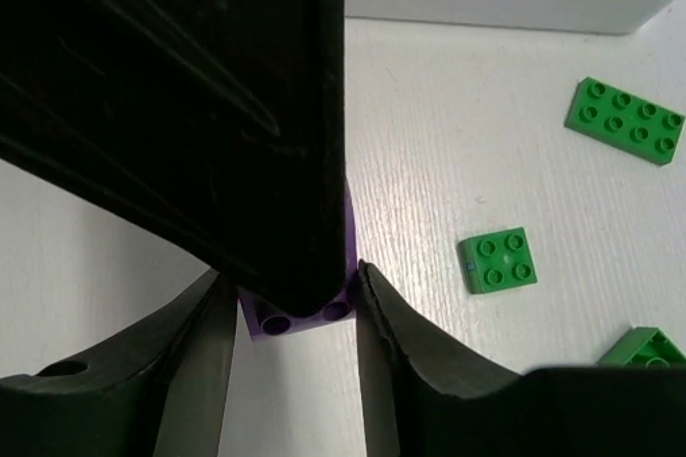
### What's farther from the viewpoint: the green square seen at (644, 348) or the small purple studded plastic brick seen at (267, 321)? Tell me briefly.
The green square is more distant.

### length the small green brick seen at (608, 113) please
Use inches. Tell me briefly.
I make the small green brick seen at (608, 113) about 2.5in.

